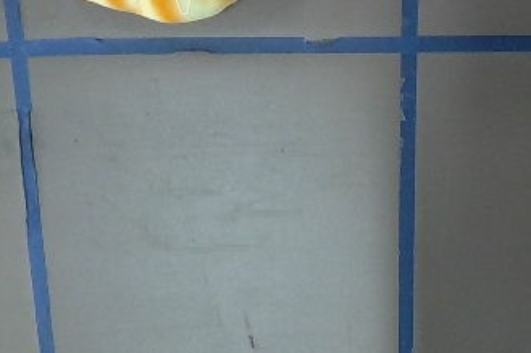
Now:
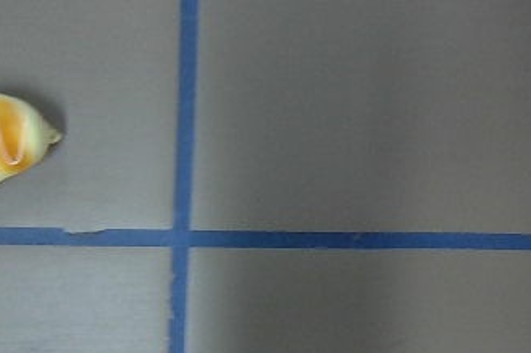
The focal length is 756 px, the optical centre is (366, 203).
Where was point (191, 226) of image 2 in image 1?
[417, 33]
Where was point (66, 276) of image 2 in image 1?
[307, 82]
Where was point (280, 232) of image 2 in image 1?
[500, 36]
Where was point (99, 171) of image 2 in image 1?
out of view
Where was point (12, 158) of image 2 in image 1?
out of view
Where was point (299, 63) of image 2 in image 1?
out of view
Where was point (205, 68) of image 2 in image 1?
out of view
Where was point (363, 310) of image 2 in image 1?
out of view
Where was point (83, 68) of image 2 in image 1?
out of view
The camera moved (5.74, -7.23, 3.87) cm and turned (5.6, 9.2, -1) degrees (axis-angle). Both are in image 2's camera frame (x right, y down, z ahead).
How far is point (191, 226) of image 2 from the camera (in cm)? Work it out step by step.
Same point in image 1: (417, 33)
Lens distortion: small
Without the rotation = (417, 33) rotated by (-5.6, -9.2, 1) degrees = (298, 109)
Disparity in y = 109 - 226 = -117 px
Pixels from centre = 109 - 203 = -94 px
Depth = (focal length * move down - pixels from centre * move ahead) / disparity = (756 * (-7.23) - (-94) * 3.87) / (-117) = (-5465.88 - (-363.78)) / (-117) = -5102.1 / (-117) = 43.6 cm
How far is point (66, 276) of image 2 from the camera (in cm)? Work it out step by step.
Same point in image 1: (307, 82)
Lens distortion: small
Without the rotation = (307, 82) rotated by (-5.6, -9.2, 1) degrees = (185, 153)
Disparity in y = 153 - 276 = -123 px
Pixels from centre = 153 - 203 = -50 px
Depth = (focal length * move down - pixels from centre * move ahead) / disparity = (756 * (-7.23) - (-50) * 3.87) / (-123) = (-5465.88 - (-193.5)) / (-123) = -5272.38 / (-123) = 42.9 cm
